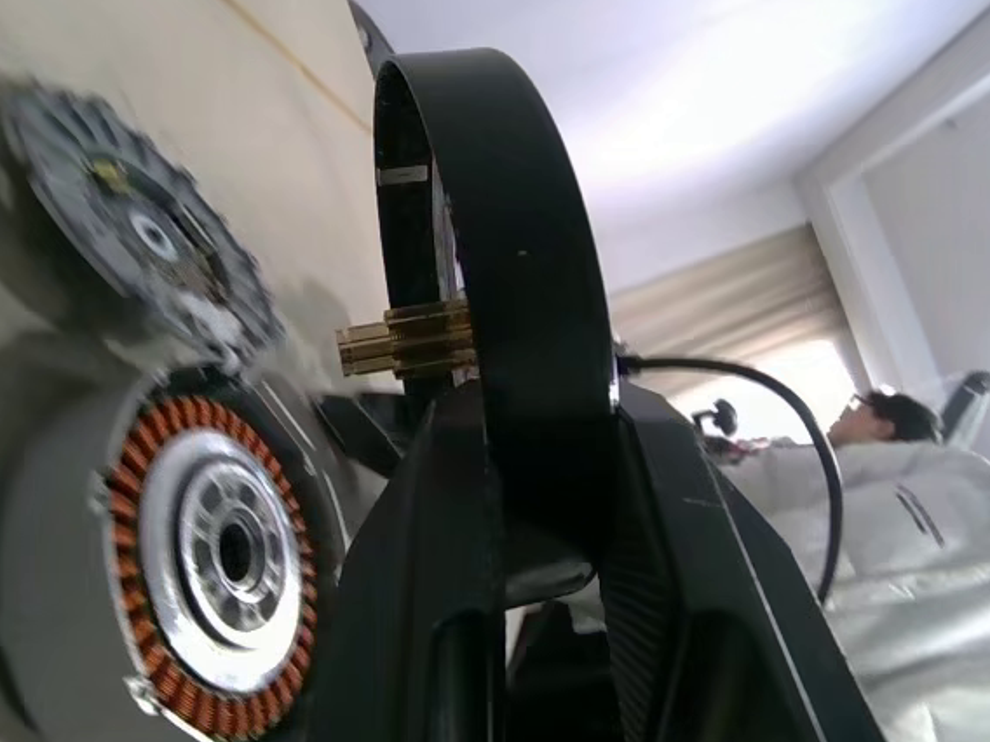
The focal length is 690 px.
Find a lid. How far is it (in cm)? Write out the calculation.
Location: (131, 209)
Endpoints: (25, 88), (255, 352)
Span in pixels = sqrt((255 - 25)^2 + (352 - 88)^2) = 350 px
Physical span ≈ 8.1 cm
Depth = focal length * physical span / span in pixels = 690 * 8.1 / 350 = 16.0 cm
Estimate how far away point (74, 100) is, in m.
0.16
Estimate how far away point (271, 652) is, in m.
0.15
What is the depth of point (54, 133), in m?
0.14
